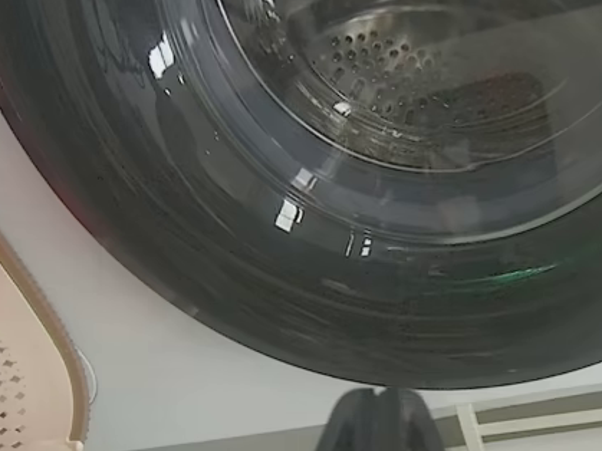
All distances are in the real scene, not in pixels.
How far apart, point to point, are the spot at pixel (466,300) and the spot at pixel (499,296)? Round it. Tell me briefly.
They're about 0.02 metres apart.

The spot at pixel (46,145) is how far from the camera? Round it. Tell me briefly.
About 0.41 metres from the camera.

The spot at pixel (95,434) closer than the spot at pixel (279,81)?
no

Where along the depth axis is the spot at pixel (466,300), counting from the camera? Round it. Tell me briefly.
It's 0.42 metres away.

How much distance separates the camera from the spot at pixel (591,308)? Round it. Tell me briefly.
The depth is 0.40 metres.

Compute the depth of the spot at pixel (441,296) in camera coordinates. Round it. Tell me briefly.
It's 0.43 metres away.

